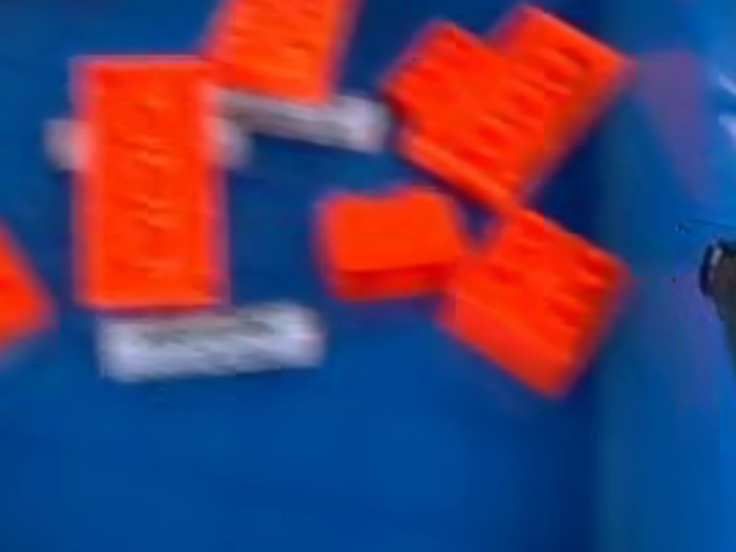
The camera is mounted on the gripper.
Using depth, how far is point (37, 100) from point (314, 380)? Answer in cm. 10.3 centimeters
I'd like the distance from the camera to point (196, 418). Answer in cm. 23.0 centimeters
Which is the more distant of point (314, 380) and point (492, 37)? Point (492, 37)
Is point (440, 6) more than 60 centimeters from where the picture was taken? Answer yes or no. No
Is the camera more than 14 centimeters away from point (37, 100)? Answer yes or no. Yes
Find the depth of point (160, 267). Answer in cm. 23.2 centimeters
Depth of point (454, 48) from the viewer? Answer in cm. 28.2 centimeters
